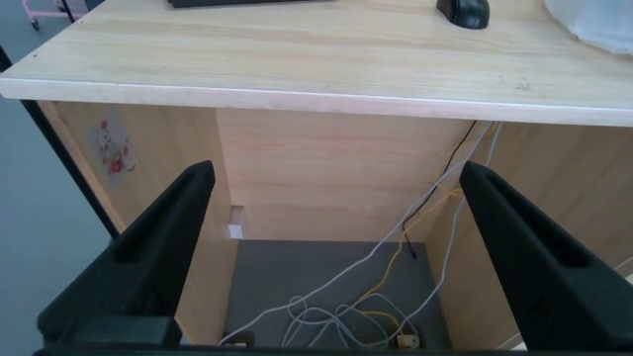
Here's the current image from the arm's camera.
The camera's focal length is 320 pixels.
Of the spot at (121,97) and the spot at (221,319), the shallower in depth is the spot at (121,97).
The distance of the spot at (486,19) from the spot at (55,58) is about 0.480 metres.
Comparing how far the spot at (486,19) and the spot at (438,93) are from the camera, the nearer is the spot at (438,93).
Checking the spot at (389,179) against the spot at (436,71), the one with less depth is the spot at (436,71).
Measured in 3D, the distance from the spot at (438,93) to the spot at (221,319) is 0.951 metres.
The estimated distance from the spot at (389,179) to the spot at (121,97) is 0.837 metres.
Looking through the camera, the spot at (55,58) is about 0.302 metres away.
